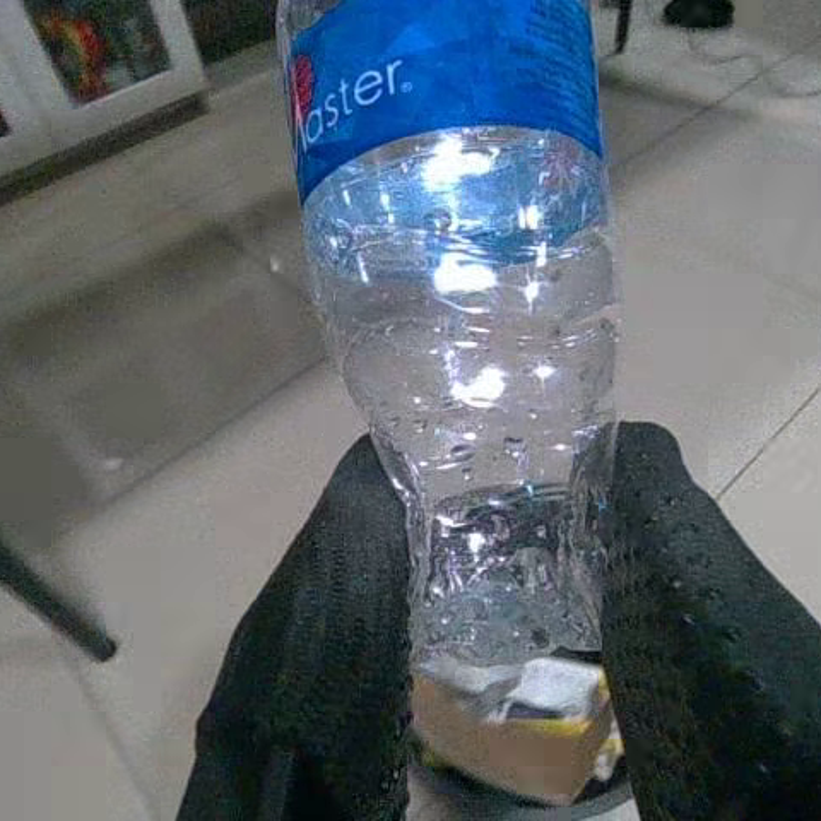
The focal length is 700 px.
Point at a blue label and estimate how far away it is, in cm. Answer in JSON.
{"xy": [383, 72], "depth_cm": 8.0}
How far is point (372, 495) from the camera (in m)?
0.085
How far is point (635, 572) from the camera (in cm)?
7.2
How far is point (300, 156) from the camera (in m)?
0.093
